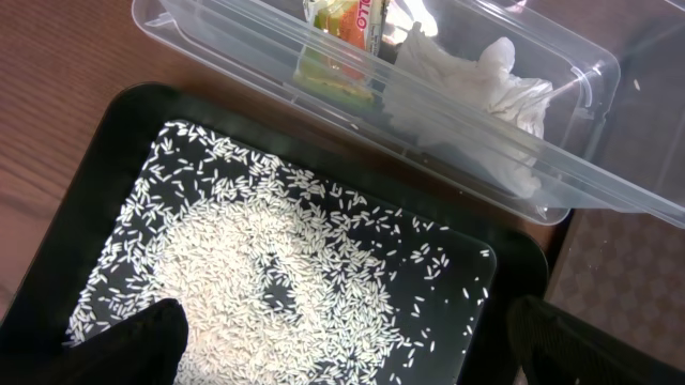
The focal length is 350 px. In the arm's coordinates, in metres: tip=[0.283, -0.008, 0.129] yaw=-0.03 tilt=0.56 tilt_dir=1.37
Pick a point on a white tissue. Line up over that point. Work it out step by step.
White tissue: pixel (478, 81)
Spot straight below the gripper: (320, 264)
Error right in the picture ≈ 0.094 m
Error up in the picture ≈ 0.114 m
Picture right, in the arm's axes = (cos(yaw), sin(yaw)) = (cos(-0.03), sin(-0.03)) = (1.000, -0.030)
Picture up, in the arm's axes = (-sin(yaw), cos(yaw)) = (0.030, 1.000)
Move = error right · picture right + error up · picture up = 0.094 · (1.000, -0.030) + 0.114 · (0.030, 1.000) = (0.097, 0.111) m
Goal = tip + move = (0.283, -0.008) + (0.097, 0.111) = (0.380, 0.103) m
Distance to move = √(0.097² + 0.111²) = 0.147 m
Already lined up (within 0.02 m)? 0.147 ≥ 0.02, so no
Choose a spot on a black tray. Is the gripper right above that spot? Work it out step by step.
Black tray: pixel (151, 105)
Spot straight below the gripper: (320, 264)
Error right in the picture ≈ -0.105 m
Error up in the picture ≈ 0.096 m
Picture right, in the arm's axes = (cos(yaw), sin(yaw)) = (cos(-0.03), sin(-0.03)) = (1.000, -0.030)
Picture up, in the arm's axes = (-sin(yaw), cos(yaw)) = (0.030, 1.000)
Move = error right · picture right + error up · picture up = -0.105 · (1.000, -0.030) + 0.096 · (0.030, 1.000) = (-0.102, 0.099) m
Goal = tip + move = (0.283, -0.008) + (-0.102, 0.099) = (0.181, 0.091) m
Distance to move = √((-0.102)² + 0.099²) = 0.142 m
Lined up (within 0.02 m)? 0.142 ≥ 0.02, so no
